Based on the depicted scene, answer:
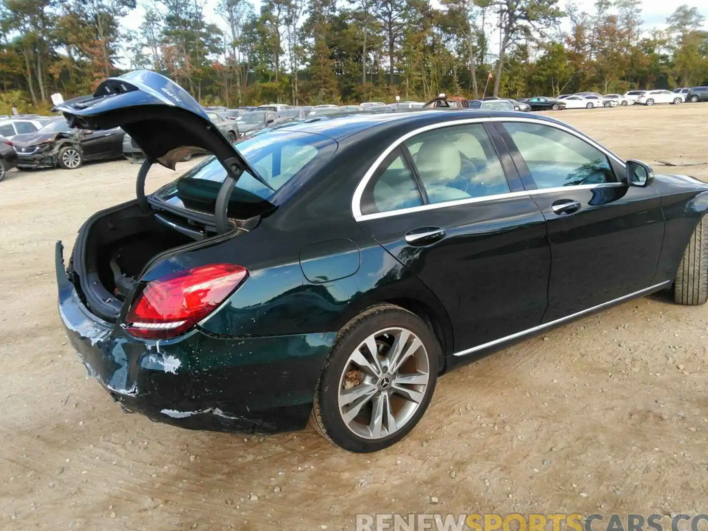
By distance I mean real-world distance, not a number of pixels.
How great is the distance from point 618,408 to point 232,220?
232 cm

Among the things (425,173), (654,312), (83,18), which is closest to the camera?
(425,173)

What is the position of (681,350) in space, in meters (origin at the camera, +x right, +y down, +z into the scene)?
(2.19, 0.57, 3.64)

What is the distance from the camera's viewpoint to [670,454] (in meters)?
2.65

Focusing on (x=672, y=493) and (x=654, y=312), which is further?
(x=654, y=312)

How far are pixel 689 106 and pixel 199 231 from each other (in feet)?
169

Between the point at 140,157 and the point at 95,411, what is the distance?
42.9ft

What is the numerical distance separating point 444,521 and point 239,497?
922mm

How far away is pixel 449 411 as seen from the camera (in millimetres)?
3093

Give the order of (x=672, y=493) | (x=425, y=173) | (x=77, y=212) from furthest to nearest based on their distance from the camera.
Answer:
(x=77, y=212) → (x=425, y=173) → (x=672, y=493)

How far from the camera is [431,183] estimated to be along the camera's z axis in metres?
2.91

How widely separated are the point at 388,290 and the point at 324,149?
79cm

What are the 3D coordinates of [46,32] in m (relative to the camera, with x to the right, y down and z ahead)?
(-28.25, -21.45, 51.21)

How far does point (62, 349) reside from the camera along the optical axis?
398 cm

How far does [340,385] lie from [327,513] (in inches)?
21.3

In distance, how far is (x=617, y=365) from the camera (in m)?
3.49

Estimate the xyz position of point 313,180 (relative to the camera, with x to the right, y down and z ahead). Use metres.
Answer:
(-0.19, -0.40, 2.57)

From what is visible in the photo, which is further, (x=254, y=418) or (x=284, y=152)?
(x=284, y=152)

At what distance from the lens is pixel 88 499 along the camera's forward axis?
2.52 meters

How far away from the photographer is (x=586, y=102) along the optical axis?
51.1m

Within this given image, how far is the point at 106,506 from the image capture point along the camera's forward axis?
248cm

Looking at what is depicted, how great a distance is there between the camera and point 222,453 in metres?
2.83

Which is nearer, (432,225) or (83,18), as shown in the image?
(432,225)
